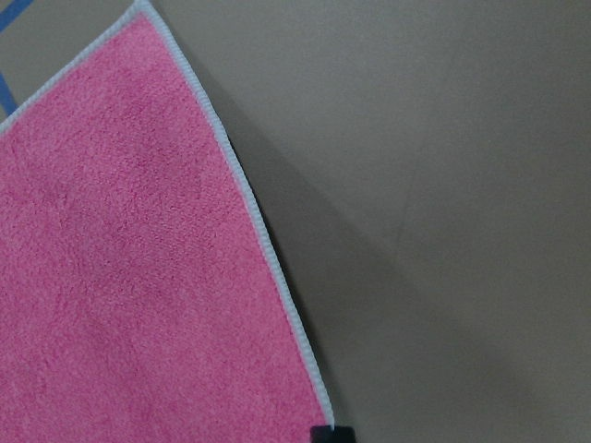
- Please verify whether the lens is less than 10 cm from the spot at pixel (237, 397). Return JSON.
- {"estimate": false}
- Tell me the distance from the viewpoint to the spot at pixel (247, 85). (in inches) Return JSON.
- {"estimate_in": 8.6}
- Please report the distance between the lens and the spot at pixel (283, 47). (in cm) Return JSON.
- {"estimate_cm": 21.4}
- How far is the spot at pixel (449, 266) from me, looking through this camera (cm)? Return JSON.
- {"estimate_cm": 19.5}
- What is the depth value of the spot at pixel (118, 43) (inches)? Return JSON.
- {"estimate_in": 9.3}
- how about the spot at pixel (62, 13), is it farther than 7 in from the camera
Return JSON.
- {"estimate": true}
